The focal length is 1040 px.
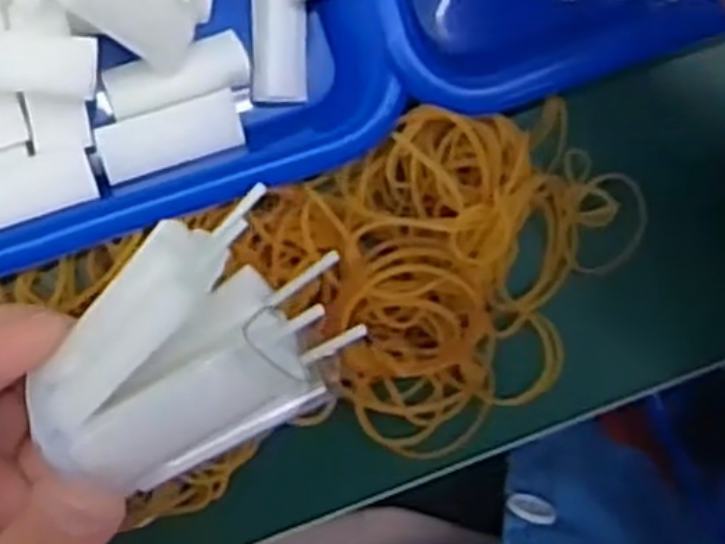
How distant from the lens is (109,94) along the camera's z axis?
32.0cm

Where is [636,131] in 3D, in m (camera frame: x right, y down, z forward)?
(0.095, -0.049, 0.386)

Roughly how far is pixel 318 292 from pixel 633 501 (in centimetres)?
23.6

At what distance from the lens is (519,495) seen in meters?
0.435

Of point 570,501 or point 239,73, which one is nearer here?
point 239,73

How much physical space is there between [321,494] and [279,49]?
0.159 m

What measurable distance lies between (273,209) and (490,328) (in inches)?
3.17

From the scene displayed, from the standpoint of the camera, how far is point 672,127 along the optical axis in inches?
15.23

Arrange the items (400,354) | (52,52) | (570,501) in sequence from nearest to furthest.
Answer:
(52,52), (400,354), (570,501)

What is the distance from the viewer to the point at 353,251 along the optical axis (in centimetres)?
32.7

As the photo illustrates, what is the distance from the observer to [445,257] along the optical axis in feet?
1.093

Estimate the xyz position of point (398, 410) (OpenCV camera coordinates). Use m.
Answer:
(0.012, 0.047, 0.354)

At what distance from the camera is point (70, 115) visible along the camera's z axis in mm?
316

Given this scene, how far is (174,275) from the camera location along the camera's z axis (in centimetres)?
21.9

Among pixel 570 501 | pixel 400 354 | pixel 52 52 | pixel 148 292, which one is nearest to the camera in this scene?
pixel 148 292

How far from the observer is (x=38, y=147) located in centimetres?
31.4

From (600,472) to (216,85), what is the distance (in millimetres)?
291

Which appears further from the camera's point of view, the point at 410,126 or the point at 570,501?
the point at 570,501

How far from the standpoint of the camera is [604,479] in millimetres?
504

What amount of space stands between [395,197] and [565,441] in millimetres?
230

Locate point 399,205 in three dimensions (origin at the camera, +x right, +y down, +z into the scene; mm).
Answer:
(12, -22, 352)

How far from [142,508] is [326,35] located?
0.165m
